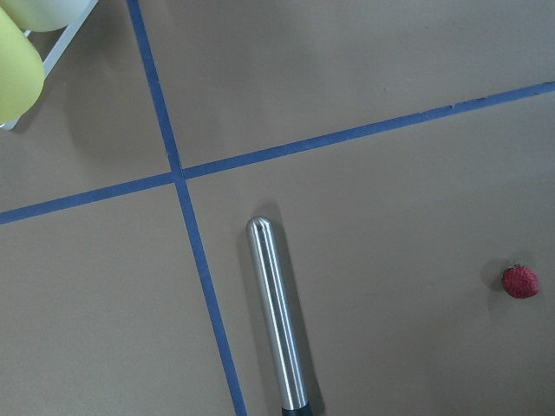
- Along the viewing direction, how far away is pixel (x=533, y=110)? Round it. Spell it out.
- Thirty-nine centimetres.
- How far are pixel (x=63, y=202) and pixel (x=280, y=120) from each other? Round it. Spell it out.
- Twenty centimetres.
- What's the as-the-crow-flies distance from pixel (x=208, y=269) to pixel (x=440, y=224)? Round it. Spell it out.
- Twenty-two centimetres.
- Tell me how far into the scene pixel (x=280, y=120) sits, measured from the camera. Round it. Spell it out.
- Thirty-seven centimetres.
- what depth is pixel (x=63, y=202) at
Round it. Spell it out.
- Thirty-five centimetres.
